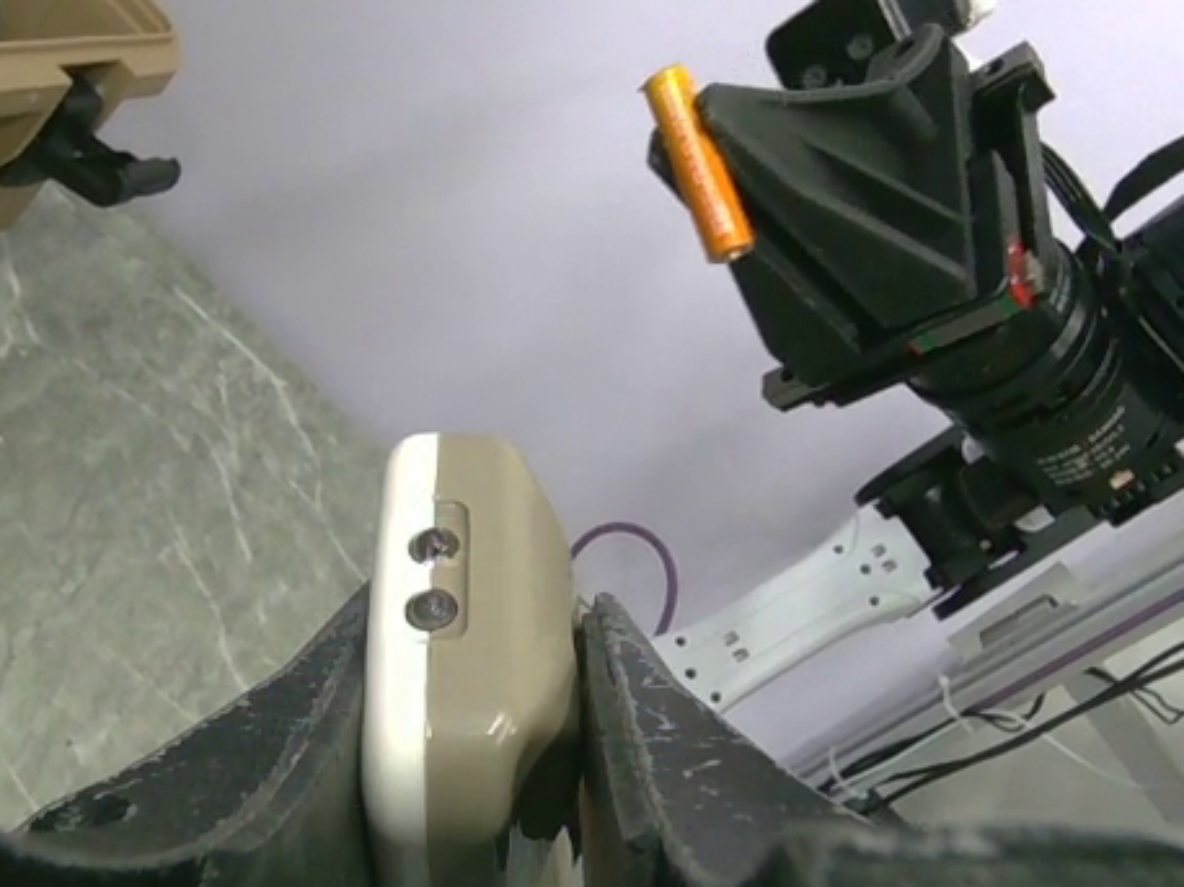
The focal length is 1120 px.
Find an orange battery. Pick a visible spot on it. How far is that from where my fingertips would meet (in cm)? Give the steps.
Where the fingertips would meet: pixel (499, 609), depth ≈ 14.9 cm
Orange battery: pixel (673, 96), depth ≈ 23.8 cm
Ahead = object depth − fingertip depth = 23.8 − 14.9 = 8.9 cm
Right of the fingertips ≈ 3.3 cm
Down from the fingertips ≈ -9.9 cm
Straight-line distance = √(ahead² + right² + down²) = √(8.9² + 3.3² + (-9.9)²) = 13.7 cm
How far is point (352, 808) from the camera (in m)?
0.098
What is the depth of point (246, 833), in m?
0.071
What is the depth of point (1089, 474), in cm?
34.5
